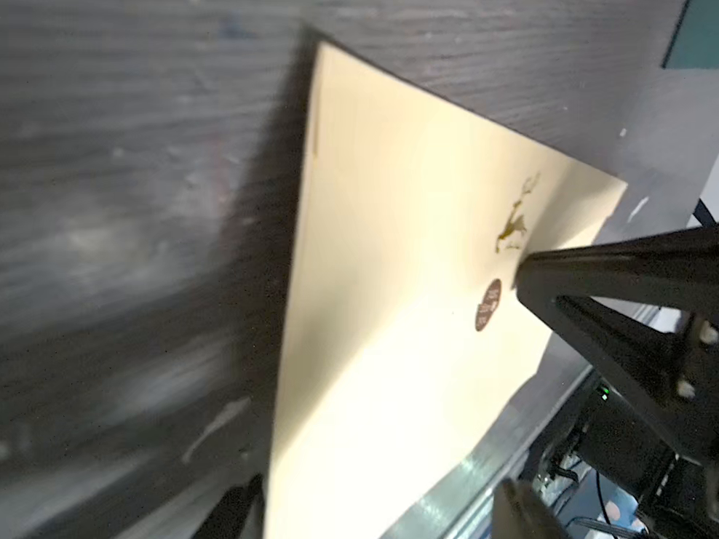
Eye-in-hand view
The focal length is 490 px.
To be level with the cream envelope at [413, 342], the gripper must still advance 5.4cm.
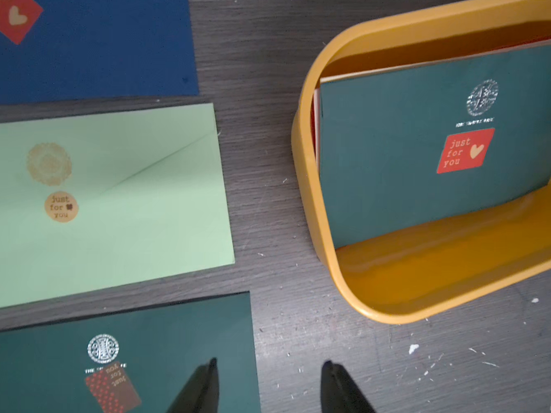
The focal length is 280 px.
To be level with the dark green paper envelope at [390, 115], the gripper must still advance 10.8cm.
